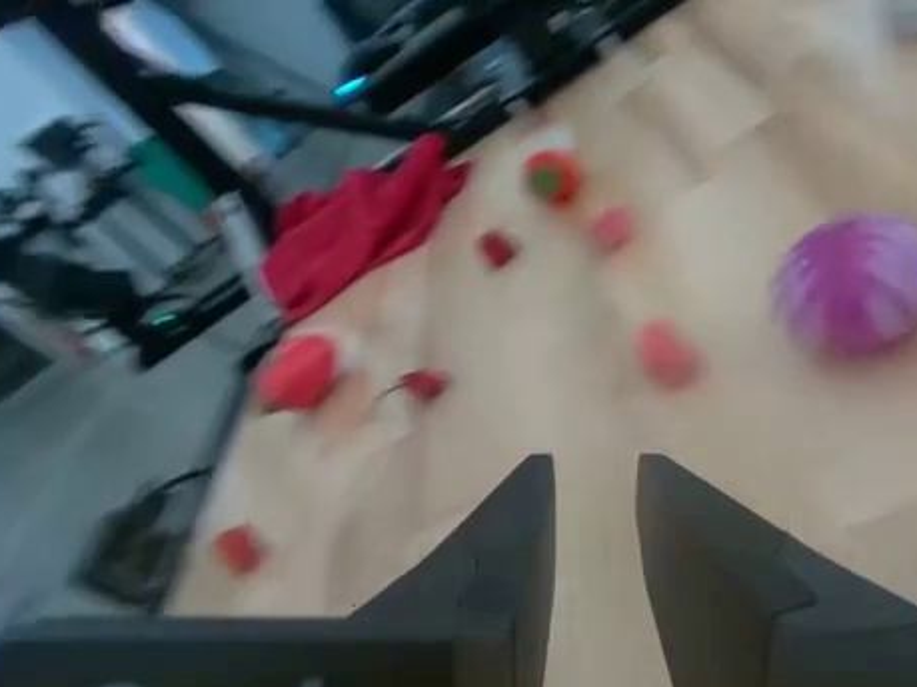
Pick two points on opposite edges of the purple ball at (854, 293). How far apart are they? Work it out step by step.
Actual size ≈ 4.9 cm
Opposite edges: (843, 216), (864, 352)
Apparent size = √((864 − 843)² + (352 − 216)²) = 138 px
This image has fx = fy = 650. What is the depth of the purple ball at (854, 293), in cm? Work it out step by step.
Distance = focal length × actual size ÷ apparent size = 650 × 4.9 ÷ 138 = 23.1 cm
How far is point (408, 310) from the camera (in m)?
0.496
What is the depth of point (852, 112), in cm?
34.6
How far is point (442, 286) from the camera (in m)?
0.493
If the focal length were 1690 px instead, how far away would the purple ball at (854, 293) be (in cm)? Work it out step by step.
Distance = focal length × actual size ÷ apparent size = 1690 × 4.9 ÷ 138 = 60.0 cm
